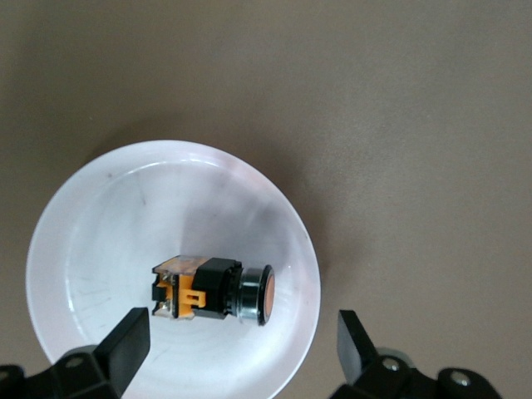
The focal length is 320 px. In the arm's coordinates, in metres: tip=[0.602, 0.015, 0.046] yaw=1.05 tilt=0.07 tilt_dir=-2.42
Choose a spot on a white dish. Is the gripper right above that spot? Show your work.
White dish: at (99, 216)
Spot straight below the gripper: (250, 304)
Gap right in the image ≈ -0.105 m
Gap up in the image ≈ 0.045 m
Image right, in the arm's axes = (cos(yaw), sin(yaw)) = (cos(1.05), sin(1.05)) = (0.498, 0.867)
Image up, in the arm's axes = (-sin(yaw), cos(yaw)) = (-0.867, 0.498)
Move = gap right × image right + gap up × image up = -0.105 × (0.498, 0.867) + 0.045 × (-0.867, 0.498) = (-0.091, -0.069) m
New position = tip + move = (0.602, 0.015) + (-0.091, -0.069) = (0.511, -0.054) m
Distance to move = √((-0.091)² + (-0.069)²) = 0.114 m
Lined up (within 0.02 m)? 0.114 ≥ 0.02, so no
